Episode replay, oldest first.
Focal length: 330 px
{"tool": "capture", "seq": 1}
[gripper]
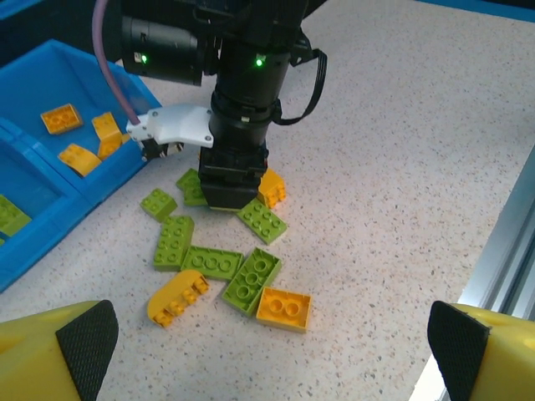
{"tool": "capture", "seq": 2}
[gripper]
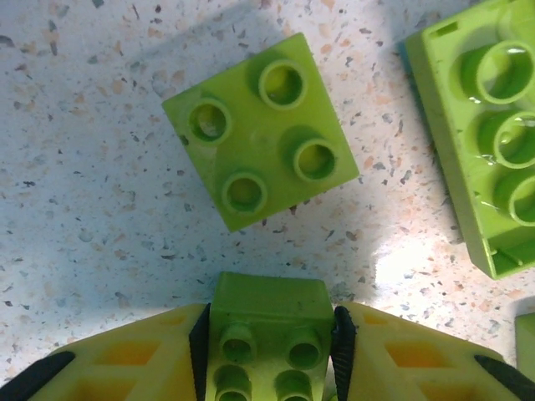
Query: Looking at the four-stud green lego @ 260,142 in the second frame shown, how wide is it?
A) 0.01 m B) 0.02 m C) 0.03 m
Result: C
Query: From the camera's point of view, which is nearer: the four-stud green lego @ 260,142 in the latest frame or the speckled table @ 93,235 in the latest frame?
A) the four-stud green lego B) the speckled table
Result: A
